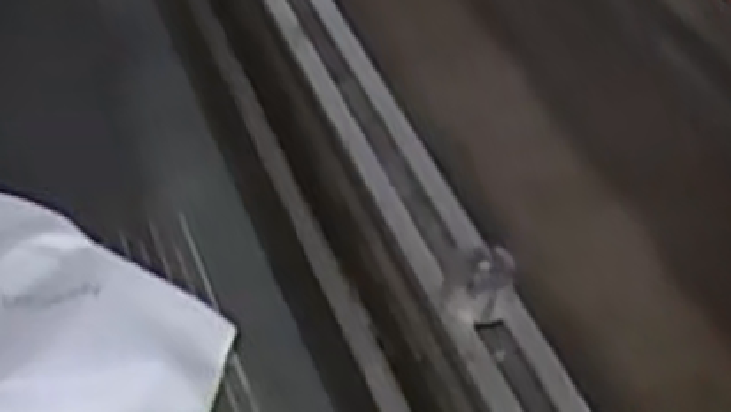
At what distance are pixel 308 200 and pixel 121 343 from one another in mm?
175

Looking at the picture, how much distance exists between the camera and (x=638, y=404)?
1.761m

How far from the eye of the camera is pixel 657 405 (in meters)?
1.772

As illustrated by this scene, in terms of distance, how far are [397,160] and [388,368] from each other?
17.2 centimetres

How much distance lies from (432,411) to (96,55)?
1.601 feet

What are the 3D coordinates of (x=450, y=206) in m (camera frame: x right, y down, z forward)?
(0.051, 0.000, 0.838)

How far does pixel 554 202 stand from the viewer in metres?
1.782

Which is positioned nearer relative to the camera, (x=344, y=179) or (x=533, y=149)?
(x=344, y=179)

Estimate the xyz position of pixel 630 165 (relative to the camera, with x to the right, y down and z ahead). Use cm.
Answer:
(34.7, -5.3, 182.7)

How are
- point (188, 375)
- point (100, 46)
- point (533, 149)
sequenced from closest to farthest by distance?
1. point (188, 375)
2. point (100, 46)
3. point (533, 149)

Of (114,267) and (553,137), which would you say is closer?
(114,267)

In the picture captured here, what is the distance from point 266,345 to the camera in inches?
29.41

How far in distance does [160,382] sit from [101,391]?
0.031 m

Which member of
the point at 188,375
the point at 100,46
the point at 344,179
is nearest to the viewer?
the point at 188,375

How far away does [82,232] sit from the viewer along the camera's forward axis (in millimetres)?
752

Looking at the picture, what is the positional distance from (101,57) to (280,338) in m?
0.404

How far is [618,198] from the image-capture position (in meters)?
1.821

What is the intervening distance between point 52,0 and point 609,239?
3.067ft

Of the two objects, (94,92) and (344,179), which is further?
(94,92)

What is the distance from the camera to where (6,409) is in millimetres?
667

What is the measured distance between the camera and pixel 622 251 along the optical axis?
71.33 inches

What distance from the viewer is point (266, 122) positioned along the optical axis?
88.3 cm

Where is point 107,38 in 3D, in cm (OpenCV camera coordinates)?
(-20.0, -13.0, 106.1)
